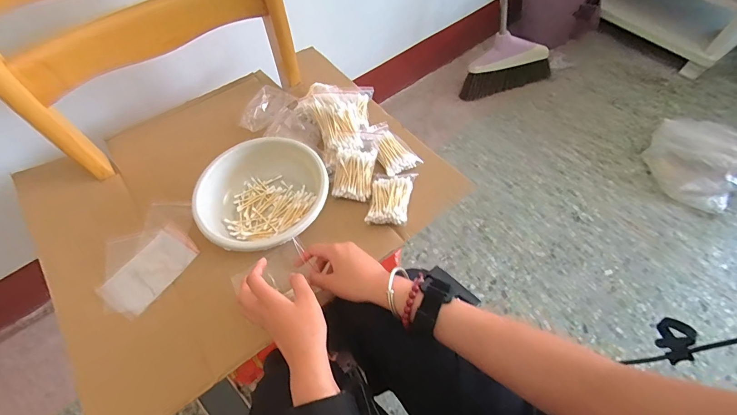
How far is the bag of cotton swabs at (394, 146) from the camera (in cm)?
60.0
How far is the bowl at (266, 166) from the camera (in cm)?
52.7
